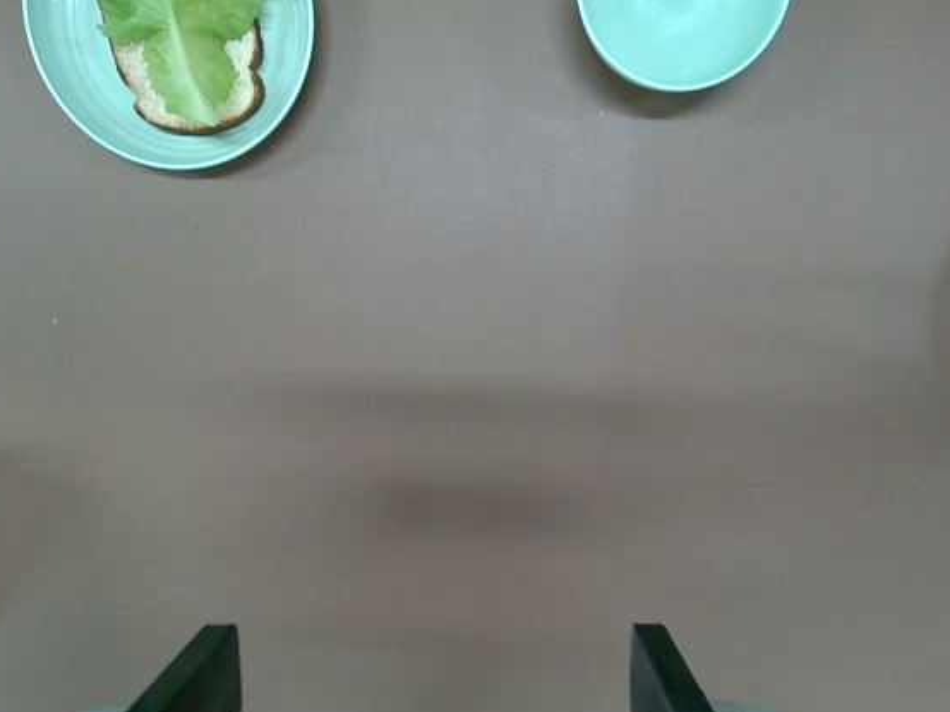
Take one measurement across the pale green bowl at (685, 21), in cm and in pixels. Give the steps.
True size ≈ 12.0 cm
Opposite edges: (585, 30), (775, 30)
Size in pixels = 775 − 585 = 190 px
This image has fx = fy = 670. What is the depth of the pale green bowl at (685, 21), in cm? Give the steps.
Depth = focal length × true size / size in pixels = 670 × 12.0 / 190 = 42.3 cm
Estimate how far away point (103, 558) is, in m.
0.56
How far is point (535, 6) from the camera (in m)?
0.47
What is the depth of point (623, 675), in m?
0.56
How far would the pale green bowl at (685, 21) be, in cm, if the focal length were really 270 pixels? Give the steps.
Depth = focal length × true size / size in pixels = 270 × 12.0 / 190 = 17.1 cm
